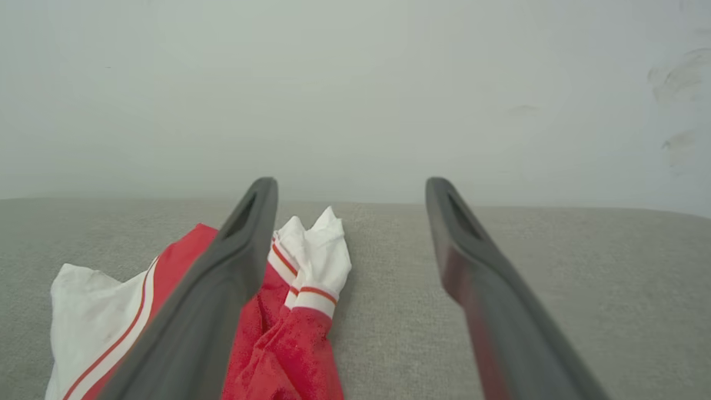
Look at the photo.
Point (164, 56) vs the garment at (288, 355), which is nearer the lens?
The garment at (288, 355), I think.
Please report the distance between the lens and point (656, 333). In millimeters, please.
Roughly 264 millimeters.
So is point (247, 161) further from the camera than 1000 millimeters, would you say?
no
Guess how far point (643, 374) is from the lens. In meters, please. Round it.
Maybe 0.24 meters.
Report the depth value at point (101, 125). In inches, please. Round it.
25 inches or so.
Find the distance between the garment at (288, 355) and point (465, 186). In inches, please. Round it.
It comes to 17 inches.
